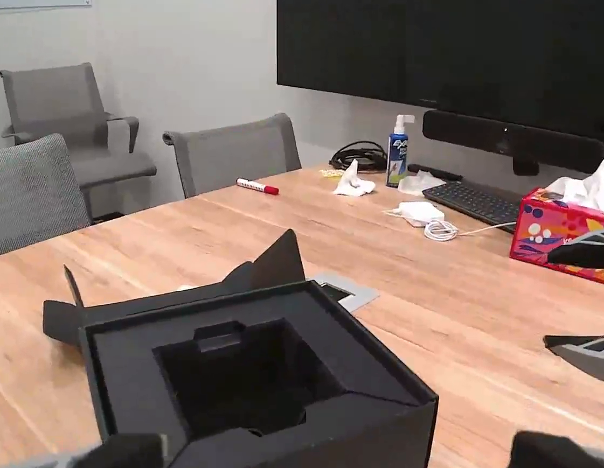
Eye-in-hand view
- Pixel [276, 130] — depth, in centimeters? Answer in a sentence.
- From the lens, pixel [276, 130] is about 159.2 cm away.
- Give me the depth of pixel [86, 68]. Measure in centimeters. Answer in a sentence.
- Pixel [86, 68] lies at roughly 263.9 cm from the camera.
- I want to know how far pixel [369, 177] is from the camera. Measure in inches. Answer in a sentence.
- The distance between the lens and pixel [369, 177] is 58.9 in.
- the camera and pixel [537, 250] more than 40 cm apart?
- yes
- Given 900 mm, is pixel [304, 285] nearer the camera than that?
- yes
